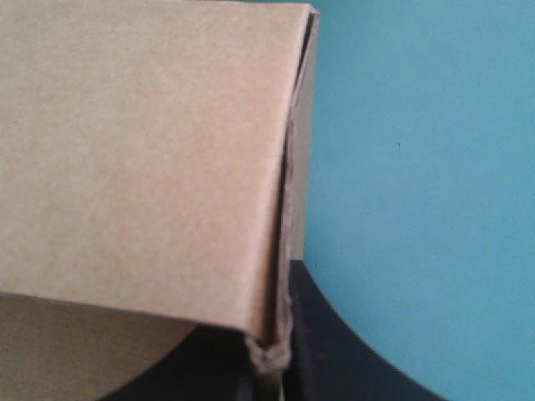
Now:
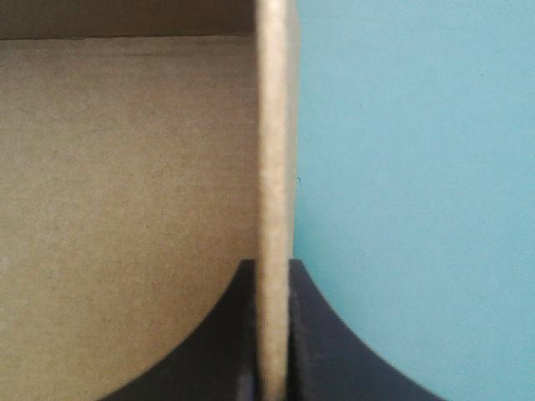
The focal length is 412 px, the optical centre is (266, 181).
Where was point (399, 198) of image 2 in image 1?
[507, 177]
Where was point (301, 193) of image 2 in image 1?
[397, 153]
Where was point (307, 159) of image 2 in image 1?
[410, 118]
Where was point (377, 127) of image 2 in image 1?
[495, 98]
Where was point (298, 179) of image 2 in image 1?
[397, 138]
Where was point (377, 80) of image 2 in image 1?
[503, 49]
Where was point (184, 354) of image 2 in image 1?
on the gripper
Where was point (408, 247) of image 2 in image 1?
[508, 231]
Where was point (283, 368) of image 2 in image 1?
moved
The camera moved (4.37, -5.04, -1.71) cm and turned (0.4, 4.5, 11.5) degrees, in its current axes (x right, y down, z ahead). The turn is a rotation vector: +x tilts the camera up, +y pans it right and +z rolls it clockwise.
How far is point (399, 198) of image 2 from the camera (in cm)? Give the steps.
In image 1: (507, 177)
Lens distortion: small
With the camera's turn undone = (507, 177) rotated by (-0.4, -4.5, -11.5) degrees = (460, 137)
Parallax in x = 460 - 399 = 61 px
Pixels from centre = 460 - 266 = 194 px
Depth = (focal length * move right - pixels from centre * move ahead) / parallax = (412 * 4.37 - 194 * (-1.71)) / 61 = (1800.44 - (-331.74)) / 61 = 2132.18 / 61 = 35.0 cm
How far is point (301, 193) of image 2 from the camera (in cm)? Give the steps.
In image 1: (397, 153)
Lens distortion: small
With the camera's turn undone = (397, 153) rotated by (-0.4, -4.5, -11.5) degrees = (355, 135)
Parallax in y = 135 - 193 = -58 px
Pixels from centre = 135 - 181 = -46 px
Depth = (focal length * move down - pixels from centre * move ahead) / parallax = (412 * (-5.04) - (-46) * (-1.71)) / (-58) = (-2076.48 - 78.66) / (-58) = -2155.14 / (-58) = 37.2 cm
